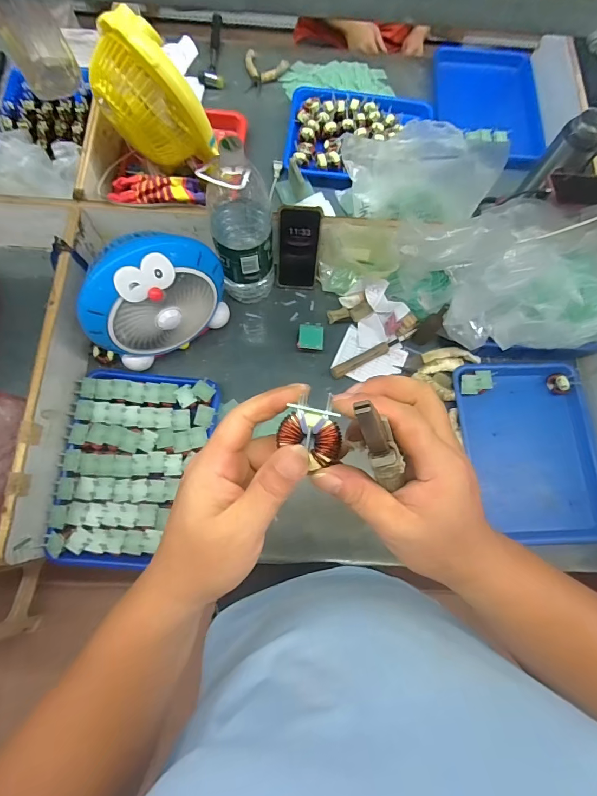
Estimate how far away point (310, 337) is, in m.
0.748
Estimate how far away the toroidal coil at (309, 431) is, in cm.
25.3
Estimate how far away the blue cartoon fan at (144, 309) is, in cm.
67.1
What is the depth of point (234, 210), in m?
0.621
